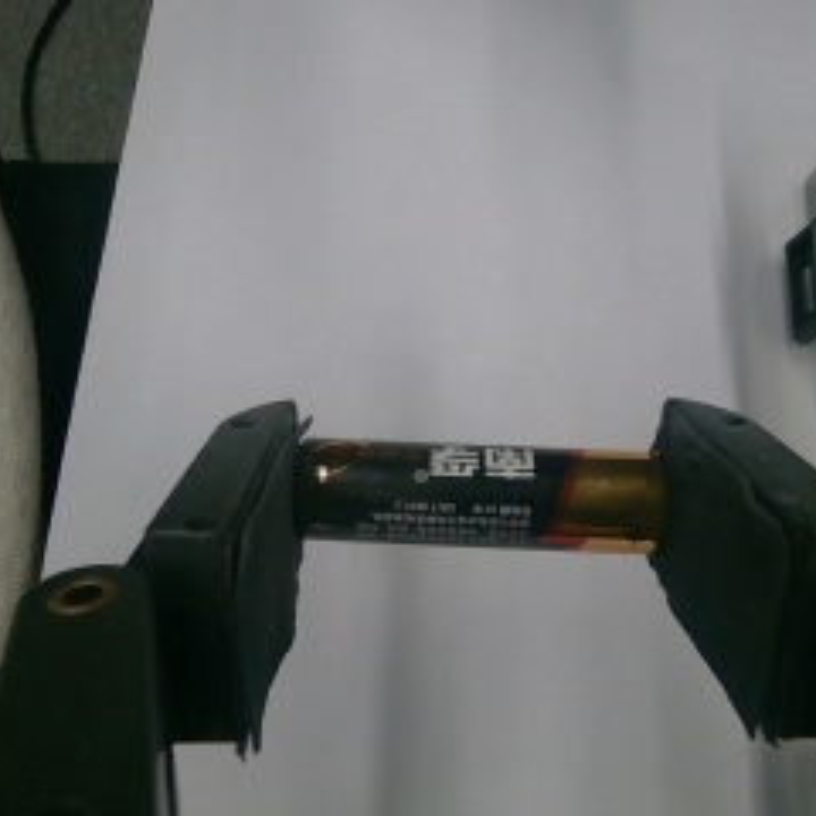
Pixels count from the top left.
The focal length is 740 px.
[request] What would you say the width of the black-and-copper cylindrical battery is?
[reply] 1.1 centimetres
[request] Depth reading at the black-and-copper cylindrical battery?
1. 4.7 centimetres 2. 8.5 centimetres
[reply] 2. 8.5 centimetres
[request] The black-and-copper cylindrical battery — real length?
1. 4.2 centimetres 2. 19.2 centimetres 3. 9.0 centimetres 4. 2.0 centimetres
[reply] 1. 4.2 centimetres
